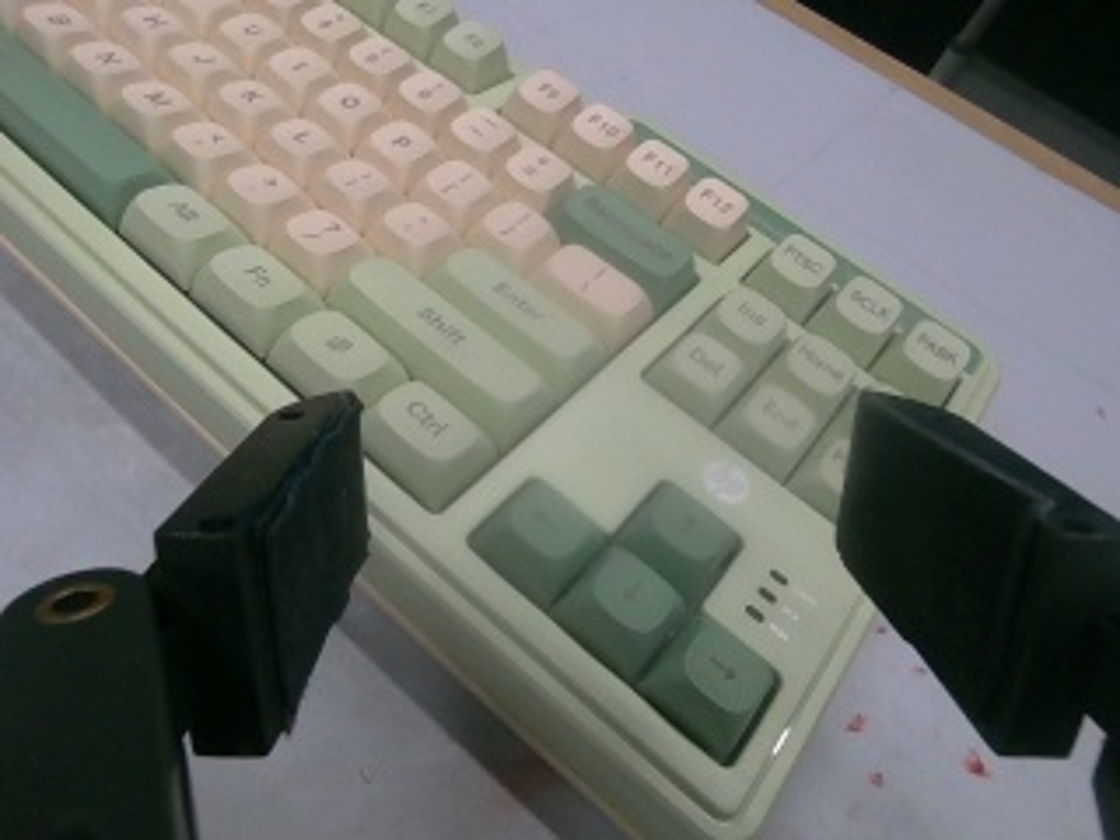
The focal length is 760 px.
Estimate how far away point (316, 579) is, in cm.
8.1
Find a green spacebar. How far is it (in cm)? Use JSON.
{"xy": [36, 110], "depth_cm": 16.5}
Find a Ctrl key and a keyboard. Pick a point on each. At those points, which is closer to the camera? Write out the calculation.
Ctrl key: at (428, 446), depth ~ 13.8 cm
Keyboard: at (327, 204), depth ~ 17.4 cm
Comparison: 13.8 < 17.4
Closer to the camera: Ctrl key
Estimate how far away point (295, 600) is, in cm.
7.5
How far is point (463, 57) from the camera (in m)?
0.212
